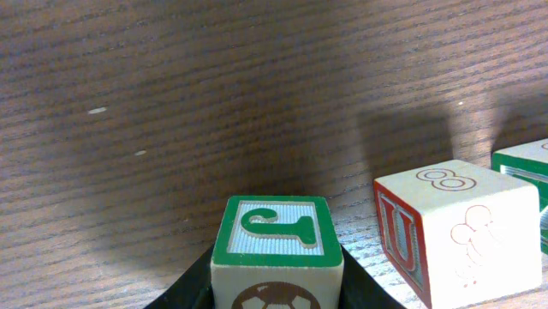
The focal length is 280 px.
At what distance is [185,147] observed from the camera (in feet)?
0.29

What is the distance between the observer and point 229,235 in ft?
0.23

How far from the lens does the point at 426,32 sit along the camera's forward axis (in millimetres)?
89

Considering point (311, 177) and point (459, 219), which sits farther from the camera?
point (311, 177)

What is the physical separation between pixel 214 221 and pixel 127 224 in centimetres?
2.9

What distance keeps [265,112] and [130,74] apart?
1.69 inches

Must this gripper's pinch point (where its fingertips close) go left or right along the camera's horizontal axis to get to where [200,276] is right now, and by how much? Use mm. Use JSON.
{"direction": "left", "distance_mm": 17}

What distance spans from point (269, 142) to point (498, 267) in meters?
0.07

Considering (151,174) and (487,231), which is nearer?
(487,231)

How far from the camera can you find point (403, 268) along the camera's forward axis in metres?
0.09

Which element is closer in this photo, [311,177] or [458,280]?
[458,280]

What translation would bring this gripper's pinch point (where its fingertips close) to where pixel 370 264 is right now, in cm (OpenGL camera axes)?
(3.6, -0.7, -0.8)

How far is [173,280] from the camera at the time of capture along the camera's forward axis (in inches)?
3.88

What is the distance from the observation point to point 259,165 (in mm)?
93

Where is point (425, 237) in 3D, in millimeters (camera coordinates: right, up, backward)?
(37, -20, -69)

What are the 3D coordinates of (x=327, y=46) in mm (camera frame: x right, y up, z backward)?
(16, 34, -87)

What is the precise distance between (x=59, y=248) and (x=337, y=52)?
113mm

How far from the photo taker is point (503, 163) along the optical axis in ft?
0.31

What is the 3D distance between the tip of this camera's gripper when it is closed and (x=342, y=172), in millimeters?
37

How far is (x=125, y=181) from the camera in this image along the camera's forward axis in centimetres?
9.1

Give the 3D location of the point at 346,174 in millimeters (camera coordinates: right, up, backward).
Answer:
(24, -7, -96)

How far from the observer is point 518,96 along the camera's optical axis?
0.10 m

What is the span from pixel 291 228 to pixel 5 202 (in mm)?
93
